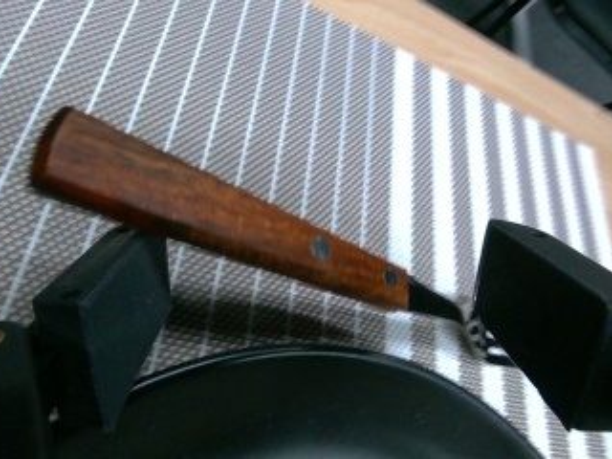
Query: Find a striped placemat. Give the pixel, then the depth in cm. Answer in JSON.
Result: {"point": [310, 106], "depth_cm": 16.7}
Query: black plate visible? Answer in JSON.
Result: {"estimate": true}
